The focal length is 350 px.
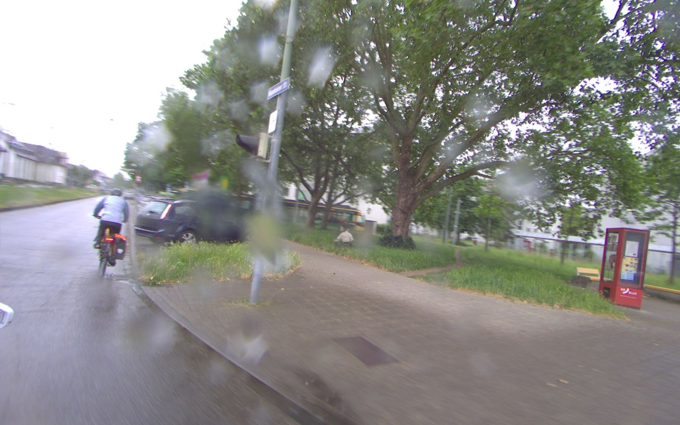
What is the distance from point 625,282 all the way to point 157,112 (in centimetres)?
3583

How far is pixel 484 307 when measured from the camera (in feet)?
25.0

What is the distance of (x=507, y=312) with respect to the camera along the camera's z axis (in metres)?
7.42

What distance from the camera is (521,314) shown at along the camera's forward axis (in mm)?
7357

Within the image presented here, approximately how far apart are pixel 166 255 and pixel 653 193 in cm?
2439

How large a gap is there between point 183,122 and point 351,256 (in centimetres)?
2257

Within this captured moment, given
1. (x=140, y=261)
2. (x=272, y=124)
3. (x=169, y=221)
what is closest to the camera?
(x=272, y=124)

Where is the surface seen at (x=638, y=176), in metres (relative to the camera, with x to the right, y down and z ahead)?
(13.32, -1.94, 15.66)

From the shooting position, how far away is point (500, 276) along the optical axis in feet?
32.8

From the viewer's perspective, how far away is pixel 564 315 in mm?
7860

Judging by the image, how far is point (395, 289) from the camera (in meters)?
8.44

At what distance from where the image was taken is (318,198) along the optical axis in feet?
83.6

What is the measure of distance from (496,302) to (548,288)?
2927 mm

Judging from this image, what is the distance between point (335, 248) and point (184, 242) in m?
6.79

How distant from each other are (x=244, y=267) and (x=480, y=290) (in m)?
6.06

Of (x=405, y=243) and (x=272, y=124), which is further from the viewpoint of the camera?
(x=405, y=243)

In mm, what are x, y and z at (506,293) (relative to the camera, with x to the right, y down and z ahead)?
(4345, 1804, 9210)

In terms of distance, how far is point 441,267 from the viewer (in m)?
13.9

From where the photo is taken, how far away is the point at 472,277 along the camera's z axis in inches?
422

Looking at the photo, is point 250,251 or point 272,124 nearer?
point 272,124

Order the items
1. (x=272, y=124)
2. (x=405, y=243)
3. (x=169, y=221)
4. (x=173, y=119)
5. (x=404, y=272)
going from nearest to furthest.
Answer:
(x=272, y=124) < (x=169, y=221) < (x=404, y=272) < (x=405, y=243) < (x=173, y=119)

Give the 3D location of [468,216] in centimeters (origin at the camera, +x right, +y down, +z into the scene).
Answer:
(1863, -81, 5128)

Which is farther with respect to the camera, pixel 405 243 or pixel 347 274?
pixel 405 243
